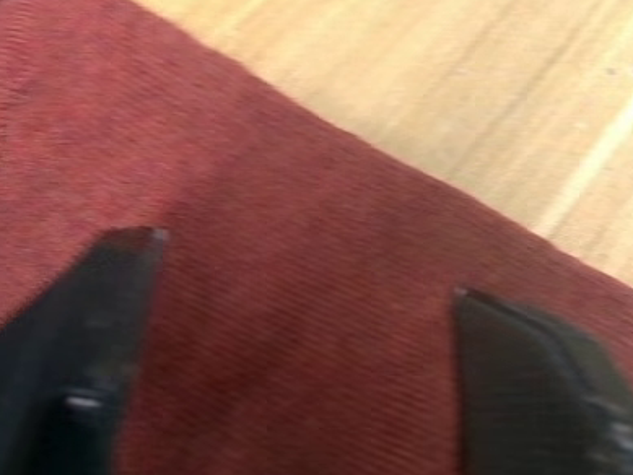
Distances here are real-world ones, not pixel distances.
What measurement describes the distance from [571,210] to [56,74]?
0.372 feet

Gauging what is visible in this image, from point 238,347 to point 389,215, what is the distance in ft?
0.116

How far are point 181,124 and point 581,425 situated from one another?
3.32 inches

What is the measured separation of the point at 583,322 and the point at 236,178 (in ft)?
0.212

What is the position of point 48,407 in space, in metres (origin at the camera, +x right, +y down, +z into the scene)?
(-0.026, 0.017, 0.060)

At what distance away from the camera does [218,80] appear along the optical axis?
0.125 meters

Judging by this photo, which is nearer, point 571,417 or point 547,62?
point 571,417

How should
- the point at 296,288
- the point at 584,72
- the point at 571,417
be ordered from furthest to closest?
the point at 584,72 → the point at 296,288 → the point at 571,417

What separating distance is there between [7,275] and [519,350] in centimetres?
8.2

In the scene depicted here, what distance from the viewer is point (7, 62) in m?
0.120

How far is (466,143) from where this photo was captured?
0.154 m

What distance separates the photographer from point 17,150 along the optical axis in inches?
4.44

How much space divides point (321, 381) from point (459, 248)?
3.5cm

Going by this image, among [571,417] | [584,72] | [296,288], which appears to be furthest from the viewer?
[584,72]

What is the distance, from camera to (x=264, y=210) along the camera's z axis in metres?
0.112

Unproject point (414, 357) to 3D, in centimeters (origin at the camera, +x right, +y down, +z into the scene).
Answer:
(1.5, 1.9, 10.3)

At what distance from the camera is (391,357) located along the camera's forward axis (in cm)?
10.2

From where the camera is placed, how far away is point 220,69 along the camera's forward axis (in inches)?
4.99

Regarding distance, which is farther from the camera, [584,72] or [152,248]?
[584,72]

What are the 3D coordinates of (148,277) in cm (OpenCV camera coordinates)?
(-2.2, 0.5, 8.2)

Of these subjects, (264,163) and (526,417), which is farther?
(264,163)

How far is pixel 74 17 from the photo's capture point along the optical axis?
126 mm

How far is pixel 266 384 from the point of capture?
10.1 cm
